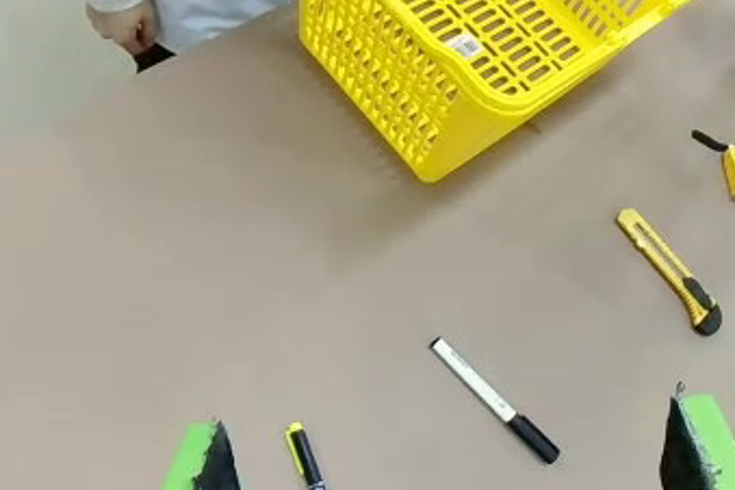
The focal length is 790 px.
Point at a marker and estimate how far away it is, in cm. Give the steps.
Location: (517, 421)
Endpoints: (432, 343), (556, 458)
Size in the image = sqrt((556 - 432)^2 + (458 - 343)^2) = 169 px
Physical size: about 13.7 cm
Distance = focal length * physical size / size in the image = 790 * 13.7 / 169 = 64.0 cm
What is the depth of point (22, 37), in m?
1.68
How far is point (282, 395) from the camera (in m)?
0.57
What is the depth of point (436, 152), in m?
0.62
